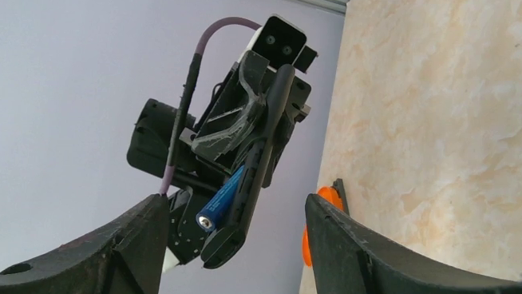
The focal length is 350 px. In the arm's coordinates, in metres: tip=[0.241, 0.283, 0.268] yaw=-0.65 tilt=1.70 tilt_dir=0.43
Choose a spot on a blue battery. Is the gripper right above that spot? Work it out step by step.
Blue battery: at (219, 203)
Going straight down, the gripper lands at: (240, 202)
Gap right in the image ≈ -0.008 m
Gap up in the image ≈ 0.009 m
Image right, in the arm's axes = (cos(yaw), sin(yaw)) = (cos(-0.65), sin(-0.65)) = (0.796, -0.605)
Image up, in the arm's axes = (-sin(yaw), cos(yaw)) = (0.605, 0.796)
Move = gap right × image right + gap up × image up = -0.008 × (0.796, -0.605) + 0.009 × (0.605, 0.796) = (-0.001, 0.012) m
Goal = tip + move = (0.241, 0.283) + (-0.001, 0.012) = (0.240, 0.295) m
Distance to move = √((-0.001)² + 0.012²) = 0.012 m
Lined up (within 0.02 m)? 0.012 < 0.02, so yes
